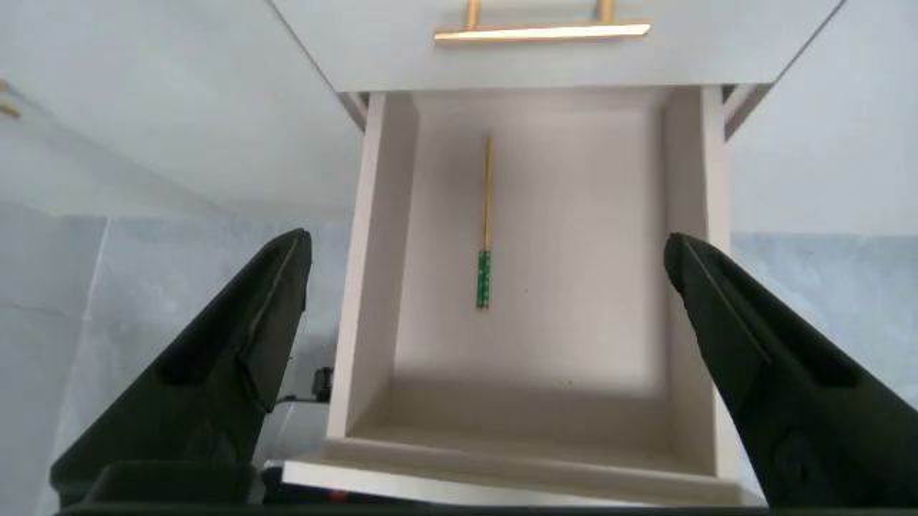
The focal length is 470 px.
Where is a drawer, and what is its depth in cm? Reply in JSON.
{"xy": [719, 42], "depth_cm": 35.3}
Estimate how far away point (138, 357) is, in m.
1.09
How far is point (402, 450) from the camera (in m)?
0.45
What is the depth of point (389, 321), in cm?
58.3
